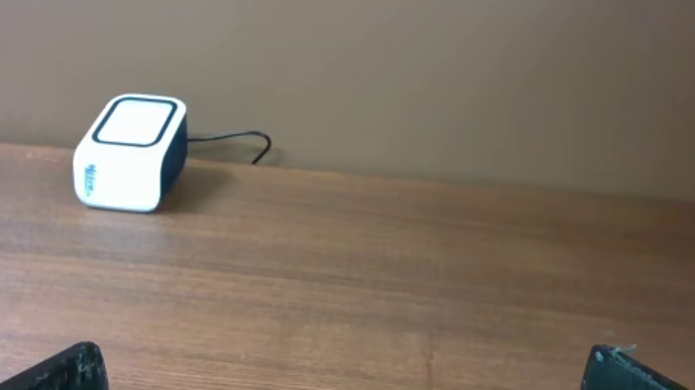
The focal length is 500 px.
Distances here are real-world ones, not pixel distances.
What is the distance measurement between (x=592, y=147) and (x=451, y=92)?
0.647 feet

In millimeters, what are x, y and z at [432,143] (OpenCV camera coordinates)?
(108, -66, 634)

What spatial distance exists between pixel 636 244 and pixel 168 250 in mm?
484

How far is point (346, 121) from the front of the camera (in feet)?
2.044

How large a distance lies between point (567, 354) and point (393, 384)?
0.140 meters

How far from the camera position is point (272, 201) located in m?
0.549

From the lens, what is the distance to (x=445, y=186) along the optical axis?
0.628 meters

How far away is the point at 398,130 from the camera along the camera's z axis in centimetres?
62.6

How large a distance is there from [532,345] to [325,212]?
0.248m

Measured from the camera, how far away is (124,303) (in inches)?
14.88

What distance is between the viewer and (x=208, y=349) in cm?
34.4

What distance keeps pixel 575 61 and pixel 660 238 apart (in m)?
0.224

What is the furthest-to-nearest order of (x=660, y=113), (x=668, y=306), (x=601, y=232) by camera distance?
(x=660, y=113), (x=601, y=232), (x=668, y=306)

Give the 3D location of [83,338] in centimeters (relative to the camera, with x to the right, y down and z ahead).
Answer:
(-18.4, 10.0, 34.2)

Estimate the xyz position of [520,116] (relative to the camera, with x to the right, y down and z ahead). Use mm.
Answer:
(215, -98, 615)

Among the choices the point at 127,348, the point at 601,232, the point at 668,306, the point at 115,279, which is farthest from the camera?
the point at 601,232

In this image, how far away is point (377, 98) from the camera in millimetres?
609

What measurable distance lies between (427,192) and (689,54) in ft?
1.140

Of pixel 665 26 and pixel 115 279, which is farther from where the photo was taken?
pixel 665 26

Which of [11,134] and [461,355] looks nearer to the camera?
[461,355]

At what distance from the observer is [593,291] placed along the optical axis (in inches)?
17.68

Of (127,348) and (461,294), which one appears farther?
(461,294)

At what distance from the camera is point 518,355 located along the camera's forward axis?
36.8 cm
